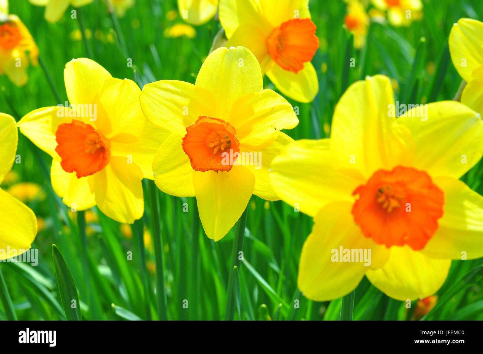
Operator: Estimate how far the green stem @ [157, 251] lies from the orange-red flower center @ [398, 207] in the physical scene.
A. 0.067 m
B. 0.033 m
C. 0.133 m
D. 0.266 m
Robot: C. 0.133 m
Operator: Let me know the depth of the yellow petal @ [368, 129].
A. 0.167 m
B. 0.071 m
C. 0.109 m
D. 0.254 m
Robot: D. 0.254 m
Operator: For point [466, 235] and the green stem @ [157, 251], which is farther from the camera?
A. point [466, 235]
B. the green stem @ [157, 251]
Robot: B. the green stem @ [157, 251]
